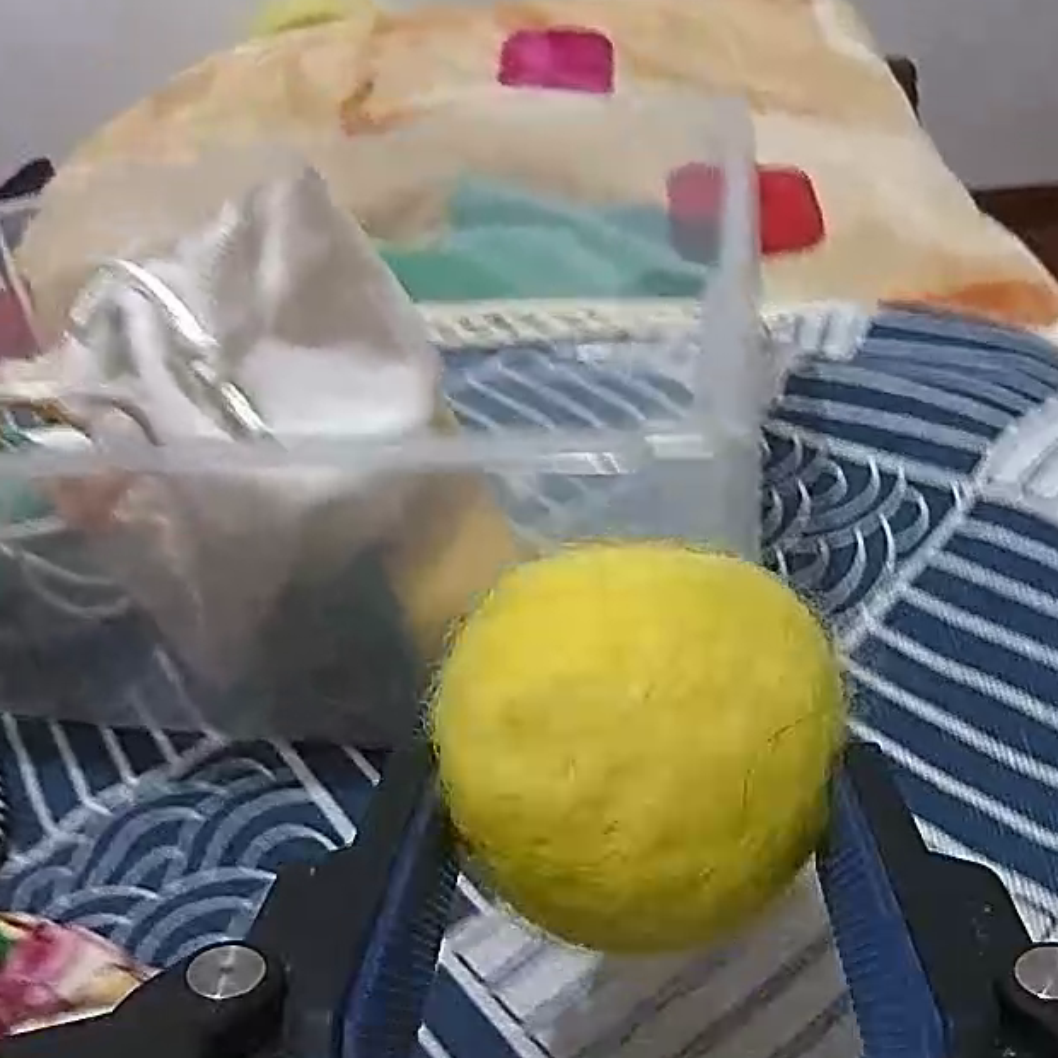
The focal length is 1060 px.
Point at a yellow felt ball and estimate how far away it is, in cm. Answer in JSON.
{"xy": [635, 709], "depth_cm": 10.6}
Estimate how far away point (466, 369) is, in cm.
30.9
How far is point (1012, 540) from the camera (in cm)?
21.1
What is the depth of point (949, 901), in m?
0.085
